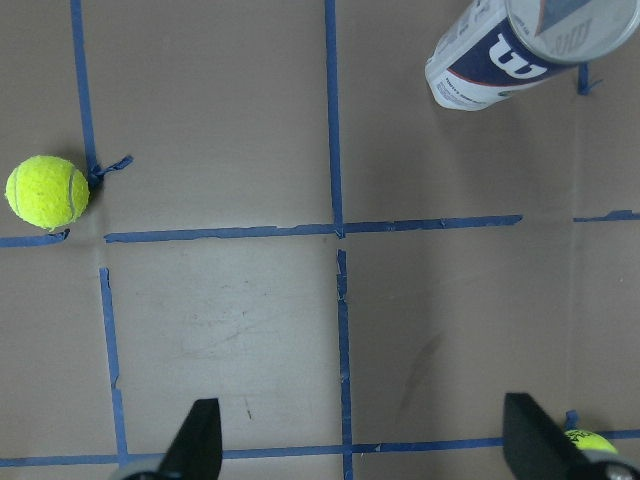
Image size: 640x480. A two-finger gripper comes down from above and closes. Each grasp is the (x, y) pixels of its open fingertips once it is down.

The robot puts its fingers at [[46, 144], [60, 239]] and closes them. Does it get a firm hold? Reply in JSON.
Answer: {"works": true}

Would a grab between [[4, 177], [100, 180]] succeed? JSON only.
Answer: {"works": true}

